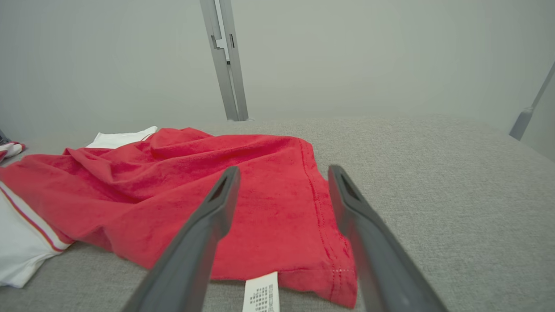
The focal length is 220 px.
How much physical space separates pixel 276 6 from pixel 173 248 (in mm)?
665

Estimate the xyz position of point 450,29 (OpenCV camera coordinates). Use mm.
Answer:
(474, -348, 585)

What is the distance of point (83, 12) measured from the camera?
0.601 meters

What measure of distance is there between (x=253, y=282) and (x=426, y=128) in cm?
37.0

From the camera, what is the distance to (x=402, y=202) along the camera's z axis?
235 mm

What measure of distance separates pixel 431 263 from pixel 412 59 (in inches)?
25.19

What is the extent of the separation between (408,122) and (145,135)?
0.486 metres

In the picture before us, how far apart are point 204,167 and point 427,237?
234 mm

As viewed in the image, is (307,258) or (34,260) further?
(34,260)

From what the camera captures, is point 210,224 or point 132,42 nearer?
point 210,224

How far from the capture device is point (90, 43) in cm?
64.7

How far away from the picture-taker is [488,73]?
25.35 inches

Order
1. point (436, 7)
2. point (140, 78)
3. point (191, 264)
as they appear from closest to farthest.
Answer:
point (191, 264) < point (436, 7) < point (140, 78)

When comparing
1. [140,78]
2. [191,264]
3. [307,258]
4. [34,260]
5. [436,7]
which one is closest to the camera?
[191,264]

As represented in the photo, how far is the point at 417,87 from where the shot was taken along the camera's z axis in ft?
2.216

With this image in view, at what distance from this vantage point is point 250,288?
0.519ft

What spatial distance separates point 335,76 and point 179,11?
48.1 centimetres

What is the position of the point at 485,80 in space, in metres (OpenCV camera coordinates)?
(0.638, -0.231, 0.654)

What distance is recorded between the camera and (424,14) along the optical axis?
569mm

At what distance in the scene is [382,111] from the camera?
724 millimetres

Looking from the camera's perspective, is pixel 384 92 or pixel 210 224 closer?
pixel 210 224

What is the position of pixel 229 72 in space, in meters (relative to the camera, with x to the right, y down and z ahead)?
(-0.150, -0.259, 0.684)

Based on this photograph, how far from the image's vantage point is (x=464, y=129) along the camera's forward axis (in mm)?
369
